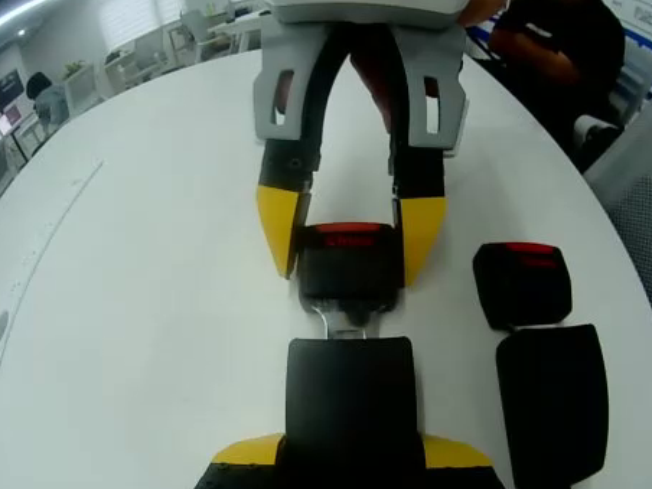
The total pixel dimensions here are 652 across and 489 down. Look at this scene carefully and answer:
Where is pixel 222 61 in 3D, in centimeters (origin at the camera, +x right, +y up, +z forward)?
(-22.0, 39.6, 54.1)

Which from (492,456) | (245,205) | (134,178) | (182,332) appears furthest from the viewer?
(134,178)

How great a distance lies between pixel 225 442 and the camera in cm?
11.9

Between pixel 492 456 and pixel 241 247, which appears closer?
pixel 492 456

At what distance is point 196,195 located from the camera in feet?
0.775

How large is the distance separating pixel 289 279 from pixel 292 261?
0.012 m

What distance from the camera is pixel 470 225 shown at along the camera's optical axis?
0.192m

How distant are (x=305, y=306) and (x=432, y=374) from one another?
0.245ft

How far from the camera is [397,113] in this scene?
0.129m

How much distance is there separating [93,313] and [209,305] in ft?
0.338

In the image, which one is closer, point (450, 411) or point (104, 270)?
point (450, 411)

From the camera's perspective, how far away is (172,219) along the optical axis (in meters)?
0.221

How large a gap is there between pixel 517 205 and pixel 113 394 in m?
0.309

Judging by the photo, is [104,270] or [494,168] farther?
[494,168]

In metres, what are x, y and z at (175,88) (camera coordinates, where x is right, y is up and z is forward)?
(-0.277, 0.296, 0.464)

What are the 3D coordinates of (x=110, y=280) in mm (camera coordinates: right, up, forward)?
(-164, -20, 189)

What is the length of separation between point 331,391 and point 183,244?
0.156m

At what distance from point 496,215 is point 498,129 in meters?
0.151

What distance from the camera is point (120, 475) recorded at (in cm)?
10.3

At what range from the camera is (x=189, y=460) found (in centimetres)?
11.2

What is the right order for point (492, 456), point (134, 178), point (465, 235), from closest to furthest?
point (492, 456) < point (465, 235) < point (134, 178)

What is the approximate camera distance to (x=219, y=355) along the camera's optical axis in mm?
148

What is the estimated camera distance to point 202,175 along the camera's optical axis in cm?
25.4
